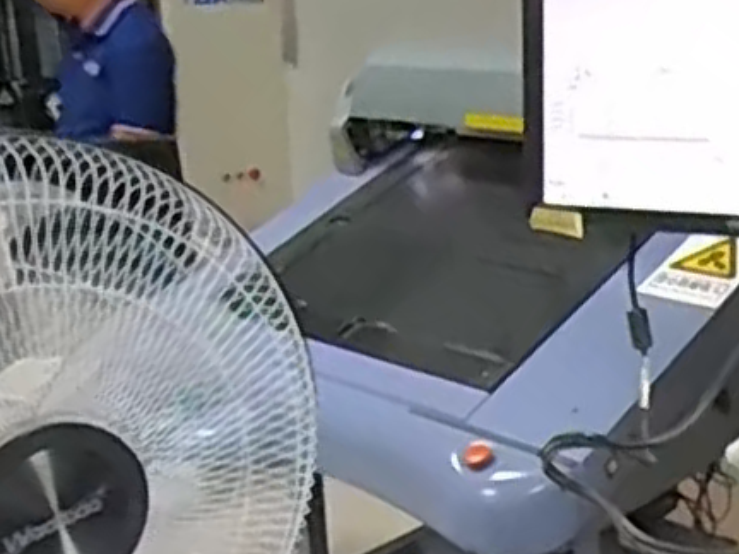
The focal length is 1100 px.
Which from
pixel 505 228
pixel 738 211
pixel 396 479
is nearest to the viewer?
pixel 738 211

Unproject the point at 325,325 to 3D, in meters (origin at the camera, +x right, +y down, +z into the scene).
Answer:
(-0.074, 0.087, 1.958)

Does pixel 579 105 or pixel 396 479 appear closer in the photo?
pixel 579 105

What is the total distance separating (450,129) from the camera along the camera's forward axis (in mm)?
2410

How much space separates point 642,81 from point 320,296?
1189 millimetres

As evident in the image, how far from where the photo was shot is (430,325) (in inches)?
75.74

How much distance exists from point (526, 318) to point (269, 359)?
3.466ft

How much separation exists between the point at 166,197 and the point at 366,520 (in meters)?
1.668

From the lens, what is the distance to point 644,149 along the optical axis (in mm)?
851

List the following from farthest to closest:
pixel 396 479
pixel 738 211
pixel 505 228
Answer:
pixel 505 228 → pixel 396 479 → pixel 738 211

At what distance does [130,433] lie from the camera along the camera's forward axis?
839 mm

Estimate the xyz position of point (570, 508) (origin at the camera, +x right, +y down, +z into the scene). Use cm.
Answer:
(27.2, 31.5, 145.6)

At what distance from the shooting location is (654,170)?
0.849 metres

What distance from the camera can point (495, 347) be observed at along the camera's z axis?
1891mm

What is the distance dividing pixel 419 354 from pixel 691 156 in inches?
44.26

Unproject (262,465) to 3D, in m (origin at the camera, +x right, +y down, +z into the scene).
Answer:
(-0.084, 0.151, 0.887)

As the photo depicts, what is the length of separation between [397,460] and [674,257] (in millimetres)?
549

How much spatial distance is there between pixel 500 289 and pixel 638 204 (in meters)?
1.041

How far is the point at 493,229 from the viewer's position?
6.297 feet

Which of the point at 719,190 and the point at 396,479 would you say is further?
the point at 396,479

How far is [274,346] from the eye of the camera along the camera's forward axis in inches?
35.16

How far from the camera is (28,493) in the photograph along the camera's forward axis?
0.734 meters
